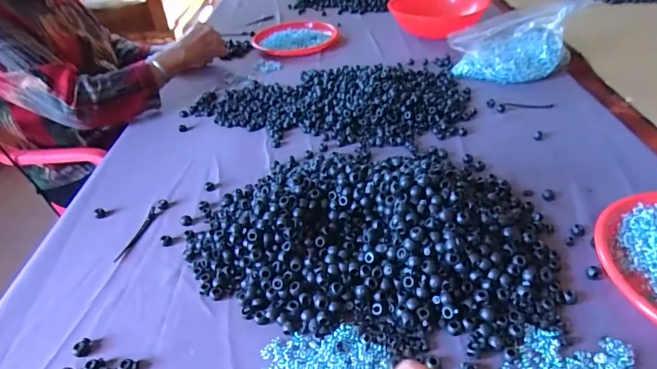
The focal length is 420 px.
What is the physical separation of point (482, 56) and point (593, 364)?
2.145ft

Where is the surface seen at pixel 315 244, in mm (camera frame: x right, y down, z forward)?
(-16, 72, 502)

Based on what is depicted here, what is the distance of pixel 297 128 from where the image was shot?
2.534ft

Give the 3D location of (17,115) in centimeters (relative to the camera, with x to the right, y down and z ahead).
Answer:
(-61.1, -13.6, 82.5)

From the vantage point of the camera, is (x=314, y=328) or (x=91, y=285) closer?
(x=314, y=328)

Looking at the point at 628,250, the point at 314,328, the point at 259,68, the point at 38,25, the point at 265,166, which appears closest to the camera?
the point at 314,328

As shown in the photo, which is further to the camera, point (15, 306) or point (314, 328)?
point (15, 306)

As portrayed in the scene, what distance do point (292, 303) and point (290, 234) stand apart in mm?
81

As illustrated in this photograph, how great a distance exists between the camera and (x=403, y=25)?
43.32 inches

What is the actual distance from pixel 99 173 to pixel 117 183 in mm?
54

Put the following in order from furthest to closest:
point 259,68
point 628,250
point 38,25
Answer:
point 259,68 → point 38,25 → point 628,250

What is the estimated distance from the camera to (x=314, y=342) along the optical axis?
43.4cm

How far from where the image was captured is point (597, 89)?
843mm

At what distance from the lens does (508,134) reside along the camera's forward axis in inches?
28.42

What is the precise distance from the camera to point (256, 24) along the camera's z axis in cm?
127.4

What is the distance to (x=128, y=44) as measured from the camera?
1.08m

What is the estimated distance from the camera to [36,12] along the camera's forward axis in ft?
2.67

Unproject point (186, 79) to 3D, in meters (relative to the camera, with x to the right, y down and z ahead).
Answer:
(-0.328, -0.241, 0.964)

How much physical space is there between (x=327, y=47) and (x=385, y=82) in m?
0.34

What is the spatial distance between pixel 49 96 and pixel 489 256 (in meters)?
0.76

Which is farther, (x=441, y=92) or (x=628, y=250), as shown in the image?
(x=441, y=92)

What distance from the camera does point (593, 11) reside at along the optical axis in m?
1.22

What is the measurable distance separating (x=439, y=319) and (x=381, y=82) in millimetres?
489
